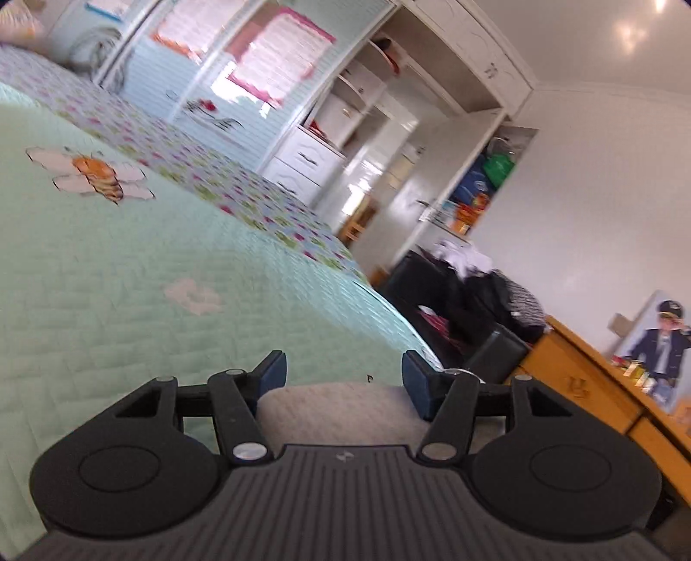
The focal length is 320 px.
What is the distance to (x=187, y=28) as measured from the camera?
4.635 feet

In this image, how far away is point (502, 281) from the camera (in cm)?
130.7

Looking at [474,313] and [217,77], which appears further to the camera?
[217,77]

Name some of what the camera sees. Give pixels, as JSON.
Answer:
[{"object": "pale fuzzy cloth", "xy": [337, 414]}]

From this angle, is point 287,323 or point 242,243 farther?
point 242,243

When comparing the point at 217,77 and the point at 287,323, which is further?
the point at 217,77

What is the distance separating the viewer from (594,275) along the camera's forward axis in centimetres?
124.4

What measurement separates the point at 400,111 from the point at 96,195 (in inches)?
122.35

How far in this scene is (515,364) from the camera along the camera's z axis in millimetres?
916

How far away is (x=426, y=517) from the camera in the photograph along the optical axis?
0.040 m

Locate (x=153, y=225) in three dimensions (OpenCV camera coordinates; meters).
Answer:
(-0.185, -0.053, 0.267)

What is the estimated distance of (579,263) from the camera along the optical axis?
4.386ft

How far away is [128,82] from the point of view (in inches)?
57.14

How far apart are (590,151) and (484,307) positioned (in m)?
1.360

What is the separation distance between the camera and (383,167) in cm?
313.4

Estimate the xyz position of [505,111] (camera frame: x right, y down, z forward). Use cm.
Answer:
(126.7, -135.5, 208.6)

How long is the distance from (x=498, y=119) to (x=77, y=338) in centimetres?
271.0

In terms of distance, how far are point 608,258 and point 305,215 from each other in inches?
56.61
